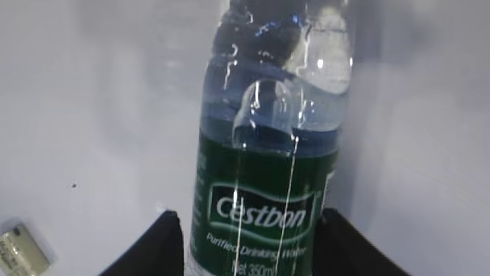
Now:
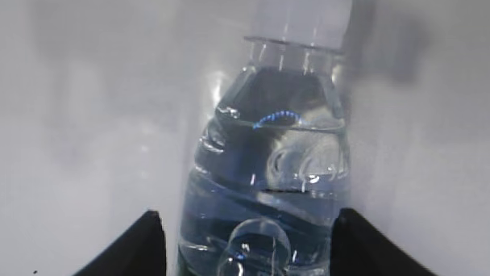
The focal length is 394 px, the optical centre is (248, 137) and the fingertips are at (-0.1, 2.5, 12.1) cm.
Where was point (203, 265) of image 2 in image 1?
[220, 129]
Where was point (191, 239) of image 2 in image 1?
[209, 109]
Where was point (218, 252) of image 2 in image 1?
[232, 112]
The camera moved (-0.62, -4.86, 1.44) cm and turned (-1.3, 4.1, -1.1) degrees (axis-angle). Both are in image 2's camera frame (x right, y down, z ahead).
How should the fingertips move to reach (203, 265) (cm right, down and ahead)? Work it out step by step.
Match in image 1: (220, 129)
Lens distortion: small
Corrected for the turn = (220, 129) rotated by (1.3, -4.1, 1.1) degrees = (192, 119)
Shift in y = 119 − 265 = -146 px
Pixels from centre = 119 − 137 = -18 px
Depth = (focal length × move down − pixels from centre × move ahead) ÷ shift = (394 × (-4.86) − (-18) × 1.44) ÷ (-146) = (-1914.84 − (-25.92)) ÷ (-146) = -1888.92 ÷ (-146) = 12.9 cm
Right of the camera = (x − centre x) × depth ÷ focal length = (203 − 248) × 12.9 ÷ 394 = -1.5 cm
Down from the camera = (y − centre y) × depth ÷ focal length = (265 − 137) × 12.9 ÷ 394 = 4.2 cm
Offset = (right, down, depth) − fingertips = (-1.5, 4.2, 12.9) − (-0.1, 2.5, 12.1) = (-1.4, 1.7, 0.8) cm
If I closed now, would that point be between the fingertips? no
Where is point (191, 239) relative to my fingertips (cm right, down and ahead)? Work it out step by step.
Match in image 1: (209, 109)
Lens distortion: small
Corrected for the turn = (209, 109) rotated by (1.3, -4.1, 1.1) degrees = (181, 99)
Shift in y = 99 − 239 = -140 px
Pixels from centre = 99 − 137 = -38 px
Depth = (focal length × move down − pixels from centre × move ahead) ÷ shift = (394 × (-4.86) − (-38) × 1.44) ÷ (-140) = (-1914.84 − (-54.72)) ÷ (-140) = -1860.12 ÷ (-140) = 13.3 cm
Right of the camera = (x − centre x) × depth ÷ focal length = (191 − 248) × 13.3 ÷ 394 = -1.9 cm
Down from the camera = (y − centre y) × depth ÷ focal length = (239 − 137) × 13.3 ÷ 394 = 3.4 cm
Offset = (right, down, depth) − fingertips = (-1.9, 3.4, 13.3) − (-0.1, 2.5, 12.1) = (-1.8, 0.9, 1.2) cm
If I closed now, would that point be between the fingertips? maybe
